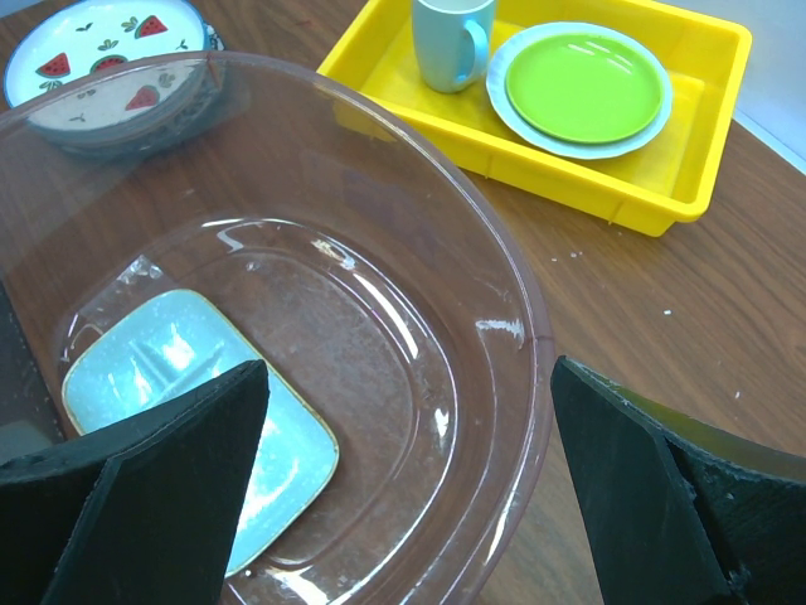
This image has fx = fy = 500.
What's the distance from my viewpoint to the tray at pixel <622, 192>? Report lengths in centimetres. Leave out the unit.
41.1
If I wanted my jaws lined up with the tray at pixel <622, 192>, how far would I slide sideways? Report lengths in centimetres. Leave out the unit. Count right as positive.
17.6
